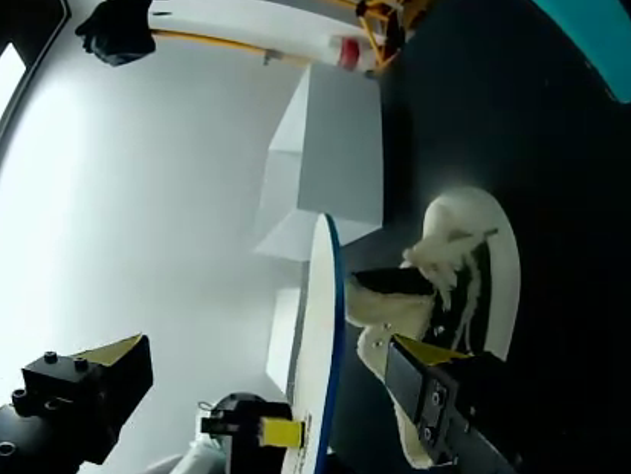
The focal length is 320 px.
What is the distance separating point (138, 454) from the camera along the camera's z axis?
1269 millimetres

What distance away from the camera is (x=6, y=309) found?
3.751ft

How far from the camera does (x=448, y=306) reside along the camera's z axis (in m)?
0.23

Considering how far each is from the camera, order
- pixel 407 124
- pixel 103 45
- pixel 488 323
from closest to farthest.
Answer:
1. pixel 488 323
2. pixel 407 124
3. pixel 103 45

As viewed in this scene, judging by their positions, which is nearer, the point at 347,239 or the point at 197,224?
the point at 347,239

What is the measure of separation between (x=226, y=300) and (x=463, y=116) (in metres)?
1.49

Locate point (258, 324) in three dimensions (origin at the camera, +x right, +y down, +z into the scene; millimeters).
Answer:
(-288, 462, 1631)

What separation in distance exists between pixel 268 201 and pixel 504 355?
0.70 meters

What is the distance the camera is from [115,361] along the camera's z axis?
0.07 metres

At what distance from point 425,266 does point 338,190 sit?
25.6 centimetres

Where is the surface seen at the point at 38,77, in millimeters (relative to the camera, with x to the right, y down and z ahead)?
(-1818, -1091, 1364)

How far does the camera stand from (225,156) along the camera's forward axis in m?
1.73

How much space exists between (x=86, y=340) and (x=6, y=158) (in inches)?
49.23

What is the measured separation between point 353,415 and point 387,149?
0.43m

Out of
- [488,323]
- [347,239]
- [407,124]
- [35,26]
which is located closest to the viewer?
[488,323]

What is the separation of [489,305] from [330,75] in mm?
469

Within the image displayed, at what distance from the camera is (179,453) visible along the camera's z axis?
1.36 metres

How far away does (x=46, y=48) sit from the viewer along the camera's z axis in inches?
53.80

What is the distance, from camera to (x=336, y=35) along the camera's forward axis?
1957mm

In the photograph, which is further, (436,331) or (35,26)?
(35,26)

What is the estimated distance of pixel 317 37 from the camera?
1.99 meters

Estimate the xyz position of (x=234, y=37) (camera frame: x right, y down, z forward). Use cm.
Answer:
(-53.7, -143.1, 194.0)
